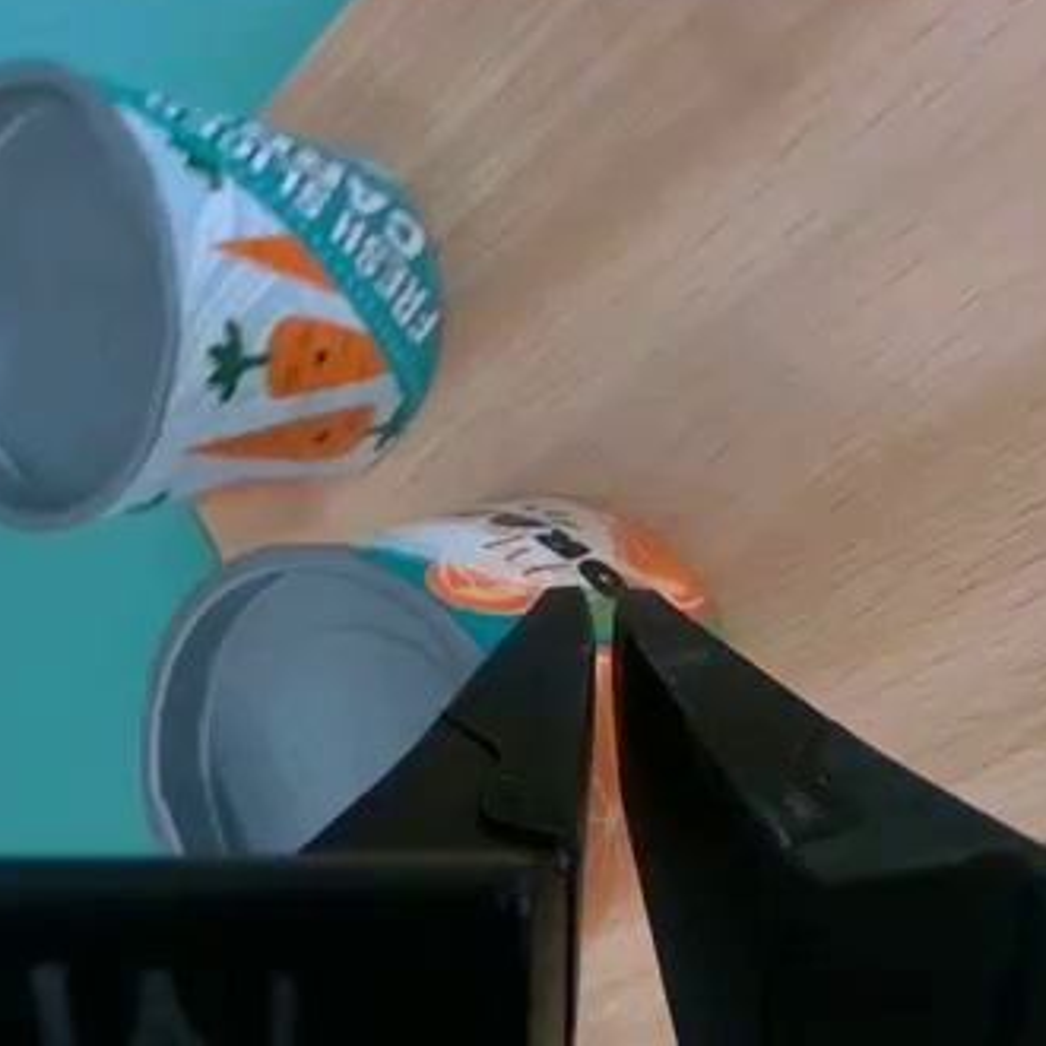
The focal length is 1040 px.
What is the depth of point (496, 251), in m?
0.174
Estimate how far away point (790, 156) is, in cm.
14.8
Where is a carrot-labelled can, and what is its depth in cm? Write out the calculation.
Location: (115, 283)
Opposite edges: (102, 515), (218, 113)
Span in pixels = sqrt((218 - 102)**2 + (515 - 113)**2) = 418 px
Real span ~ 5.9 cm
Distance from the camera = focal length * real span / span in pixels = 1040 * 5.9 / 418 = 14.7 cm
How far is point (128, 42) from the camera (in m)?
0.269
